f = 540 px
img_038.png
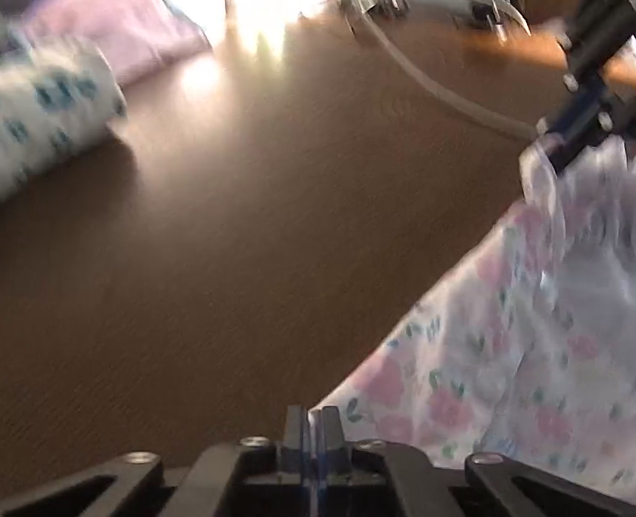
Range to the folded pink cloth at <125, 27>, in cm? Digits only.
45.1
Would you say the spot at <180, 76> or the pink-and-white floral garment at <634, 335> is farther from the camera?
spot at <180, 76>
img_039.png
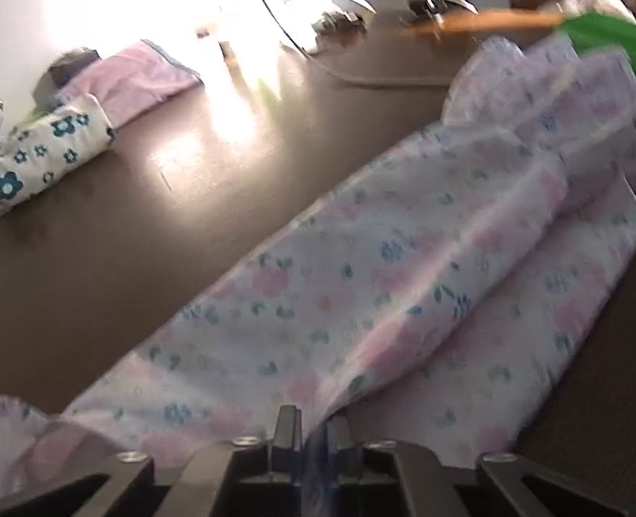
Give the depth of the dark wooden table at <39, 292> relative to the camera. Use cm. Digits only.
33.6
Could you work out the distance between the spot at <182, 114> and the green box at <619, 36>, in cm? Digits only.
44.5
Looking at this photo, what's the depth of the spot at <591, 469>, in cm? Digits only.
14.5
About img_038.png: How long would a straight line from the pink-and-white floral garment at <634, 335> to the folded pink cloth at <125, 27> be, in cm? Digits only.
47.1
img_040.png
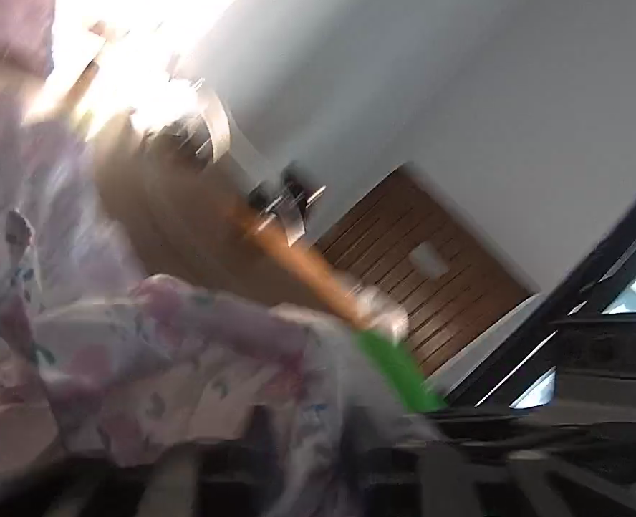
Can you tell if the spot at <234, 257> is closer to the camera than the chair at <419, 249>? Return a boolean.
True
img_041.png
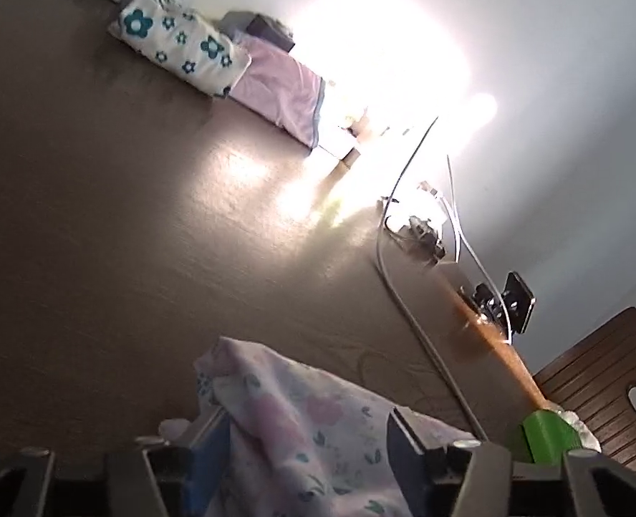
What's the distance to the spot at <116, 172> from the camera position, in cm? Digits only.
31.4
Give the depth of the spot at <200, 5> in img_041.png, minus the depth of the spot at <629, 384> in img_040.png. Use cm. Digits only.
49.7
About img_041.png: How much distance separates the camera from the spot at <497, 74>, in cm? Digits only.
91.3
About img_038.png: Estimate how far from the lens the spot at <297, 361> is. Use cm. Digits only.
22.4
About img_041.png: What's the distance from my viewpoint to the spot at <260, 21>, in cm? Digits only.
74.3
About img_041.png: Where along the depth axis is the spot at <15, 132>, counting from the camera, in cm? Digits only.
26.7
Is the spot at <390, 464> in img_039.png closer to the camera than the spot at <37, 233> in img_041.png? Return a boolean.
True
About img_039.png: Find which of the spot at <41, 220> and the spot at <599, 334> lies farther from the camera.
spot at <41, 220>
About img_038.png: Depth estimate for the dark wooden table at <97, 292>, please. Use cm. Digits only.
25.4
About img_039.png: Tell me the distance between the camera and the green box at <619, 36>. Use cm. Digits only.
38.8
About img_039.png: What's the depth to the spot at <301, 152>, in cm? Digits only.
38.5
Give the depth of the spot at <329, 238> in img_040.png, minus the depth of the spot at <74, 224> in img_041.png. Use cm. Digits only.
95.6
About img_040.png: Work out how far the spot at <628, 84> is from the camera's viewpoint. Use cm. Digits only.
126.9
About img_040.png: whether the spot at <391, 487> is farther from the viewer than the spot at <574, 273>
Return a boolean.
False
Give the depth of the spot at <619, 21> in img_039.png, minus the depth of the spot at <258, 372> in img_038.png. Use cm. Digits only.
18.6
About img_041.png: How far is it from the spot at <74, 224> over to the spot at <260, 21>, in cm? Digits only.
59.7
